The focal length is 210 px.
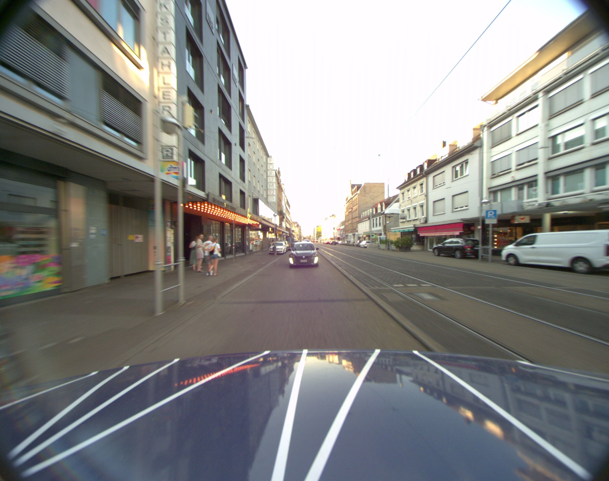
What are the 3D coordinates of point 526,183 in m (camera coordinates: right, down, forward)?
(16.91, -4.52, 16.38)

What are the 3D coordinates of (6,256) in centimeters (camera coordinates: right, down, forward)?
(-689, 30, 493)

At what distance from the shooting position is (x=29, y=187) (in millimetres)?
5103

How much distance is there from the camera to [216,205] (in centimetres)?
1156

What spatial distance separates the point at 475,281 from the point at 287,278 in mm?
7287

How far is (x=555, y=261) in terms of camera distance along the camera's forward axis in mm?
10468

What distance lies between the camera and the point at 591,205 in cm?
1097

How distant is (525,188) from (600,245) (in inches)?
383

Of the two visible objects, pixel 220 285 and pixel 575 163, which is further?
pixel 575 163

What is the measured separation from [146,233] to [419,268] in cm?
1370

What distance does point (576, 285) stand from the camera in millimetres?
7699

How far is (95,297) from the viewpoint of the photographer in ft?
20.2

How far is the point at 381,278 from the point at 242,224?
1687 cm

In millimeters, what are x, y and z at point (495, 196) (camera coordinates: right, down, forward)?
(17071, -4151, 19270)

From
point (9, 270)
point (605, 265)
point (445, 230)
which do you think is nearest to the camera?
point (9, 270)

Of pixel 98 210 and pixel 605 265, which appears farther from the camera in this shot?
pixel 605 265

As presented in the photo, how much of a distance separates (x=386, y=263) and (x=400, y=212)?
1057 inches

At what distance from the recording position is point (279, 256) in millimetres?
21645

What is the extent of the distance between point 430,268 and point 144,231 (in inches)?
567

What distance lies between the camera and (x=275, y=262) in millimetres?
16887

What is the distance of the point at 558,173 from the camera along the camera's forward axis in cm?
1403

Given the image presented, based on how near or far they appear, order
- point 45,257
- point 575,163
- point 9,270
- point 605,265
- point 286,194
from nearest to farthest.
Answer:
1. point 9,270
2. point 45,257
3. point 605,265
4. point 575,163
5. point 286,194

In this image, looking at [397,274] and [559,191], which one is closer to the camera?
[397,274]
